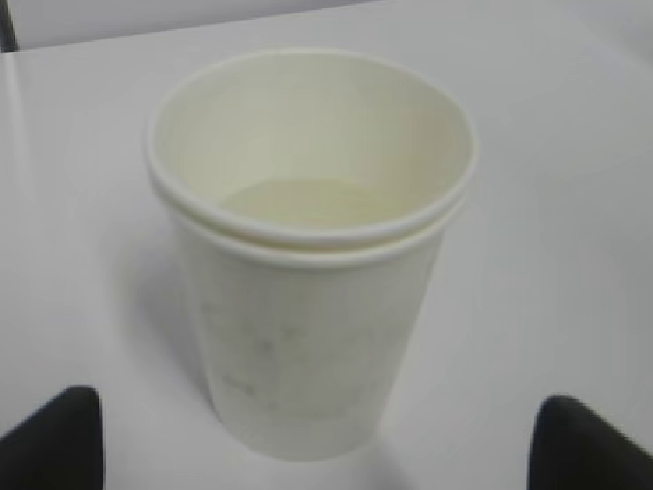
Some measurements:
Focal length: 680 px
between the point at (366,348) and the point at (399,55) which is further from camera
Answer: point at (399,55)
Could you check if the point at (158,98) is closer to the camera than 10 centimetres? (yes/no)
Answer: No.
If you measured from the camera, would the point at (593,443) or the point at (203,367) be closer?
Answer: point at (593,443)
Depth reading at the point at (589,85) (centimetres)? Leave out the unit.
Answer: 35.2
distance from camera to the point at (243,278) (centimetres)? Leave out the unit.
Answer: 13.2
